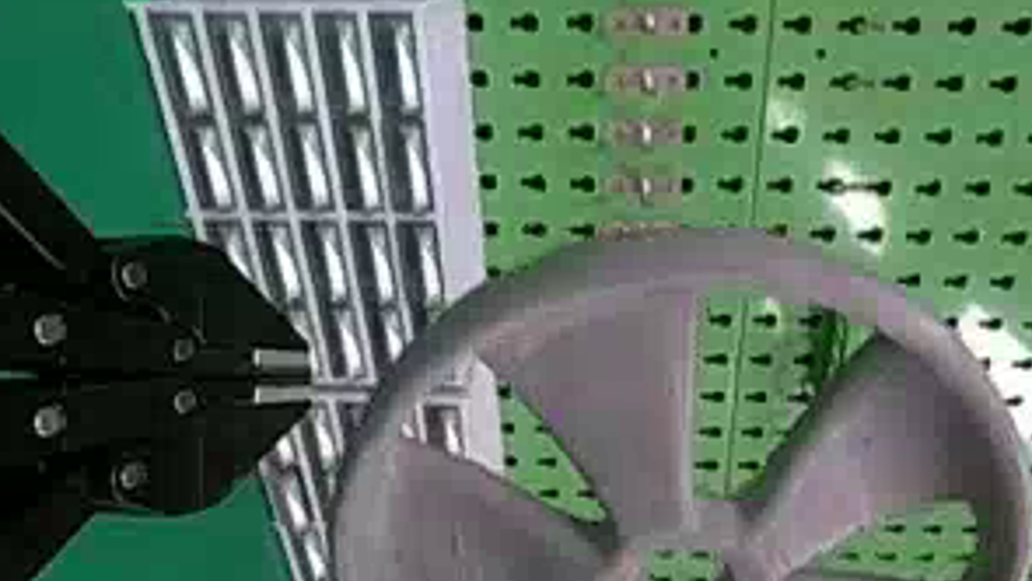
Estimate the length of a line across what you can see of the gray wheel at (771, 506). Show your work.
Physical span ≈ 26.9 cm
Edge pixels: (336, 513), (1029, 503)
Apparent span = √((1029 − 336)² + (513 − 503)²) = 693 px
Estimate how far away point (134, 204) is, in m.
0.571
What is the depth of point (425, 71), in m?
0.567
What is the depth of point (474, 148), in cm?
72.6
